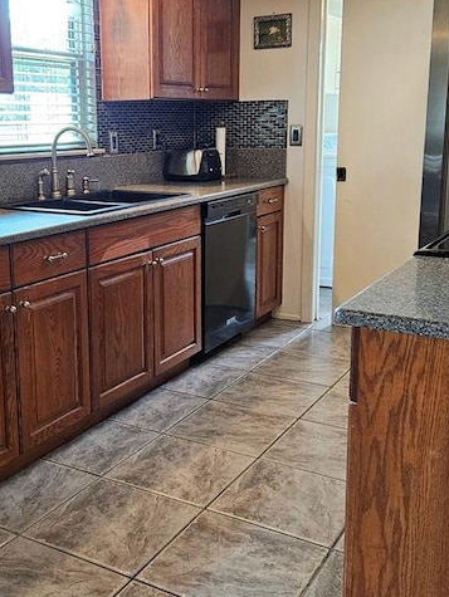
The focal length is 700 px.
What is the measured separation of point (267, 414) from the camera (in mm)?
3136

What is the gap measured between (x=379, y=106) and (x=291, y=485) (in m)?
2.52

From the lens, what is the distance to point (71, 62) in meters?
3.43

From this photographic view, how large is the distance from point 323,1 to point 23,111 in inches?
78.8

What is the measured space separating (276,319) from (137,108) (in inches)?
63.3

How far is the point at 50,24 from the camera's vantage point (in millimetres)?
3256

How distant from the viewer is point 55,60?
10.9 feet

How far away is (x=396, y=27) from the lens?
4.03m

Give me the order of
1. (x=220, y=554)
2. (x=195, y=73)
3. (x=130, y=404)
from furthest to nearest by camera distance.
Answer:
(x=195, y=73)
(x=130, y=404)
(x=220, y=554)

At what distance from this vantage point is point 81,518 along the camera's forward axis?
2287 millimetres

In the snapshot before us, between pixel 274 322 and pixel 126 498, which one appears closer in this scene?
pixel 126 498

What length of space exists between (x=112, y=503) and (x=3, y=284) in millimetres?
823

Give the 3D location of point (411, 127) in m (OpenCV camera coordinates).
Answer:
(1.07, -0.99, 4.12)

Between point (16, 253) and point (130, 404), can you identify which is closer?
point (16, 253)

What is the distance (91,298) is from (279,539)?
1.15m

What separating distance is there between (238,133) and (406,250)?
1263 mm

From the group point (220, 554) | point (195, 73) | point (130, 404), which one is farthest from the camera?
point (195, 73)

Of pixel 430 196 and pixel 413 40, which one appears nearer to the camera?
pixel 430 196

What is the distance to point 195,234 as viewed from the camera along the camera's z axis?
3.47 metres

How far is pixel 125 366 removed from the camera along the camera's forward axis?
3.05 m

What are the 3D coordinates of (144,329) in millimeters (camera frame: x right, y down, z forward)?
(-363, 140, 3146)

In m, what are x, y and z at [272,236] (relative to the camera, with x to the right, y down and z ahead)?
(0.29, -0.38, 4.32)

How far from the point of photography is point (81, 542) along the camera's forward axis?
217 centimetres
